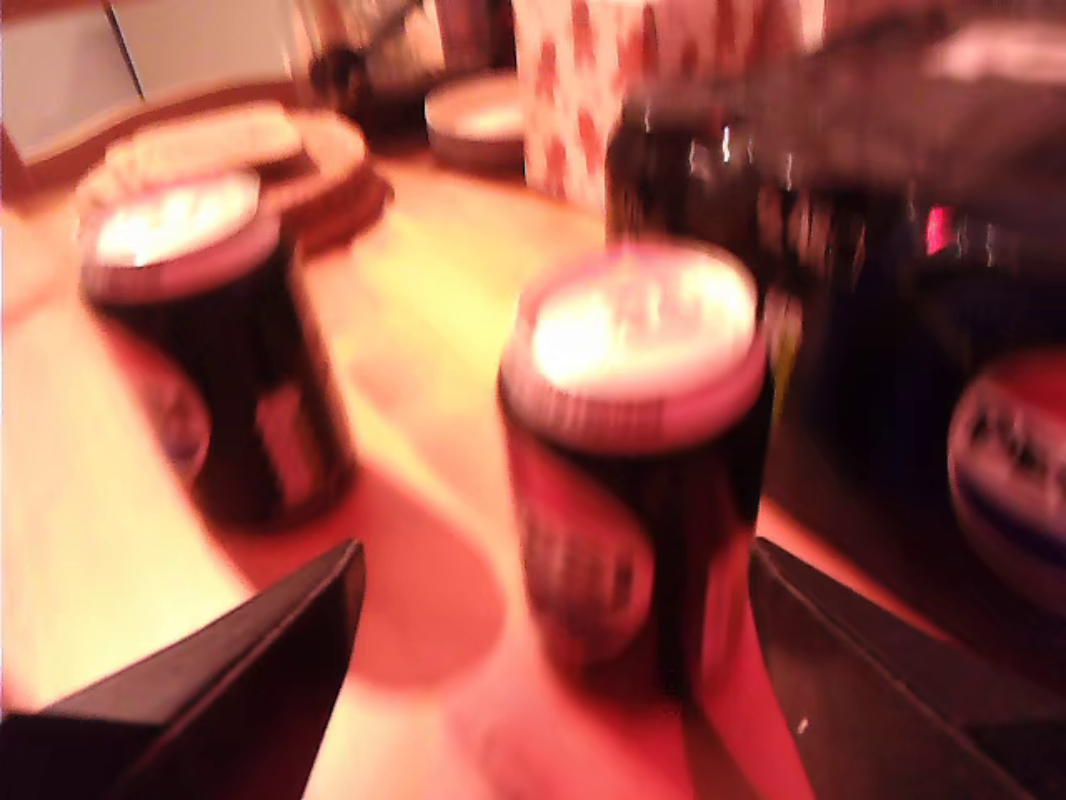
Prompt: Range to the can seen at (x=190, y=284)? I need it in cm.
Response: 21.7 cm

Prompt: Please, the length of the can seen at (x=190, y=284)? I need it in cm.
Response: 12.2 cm

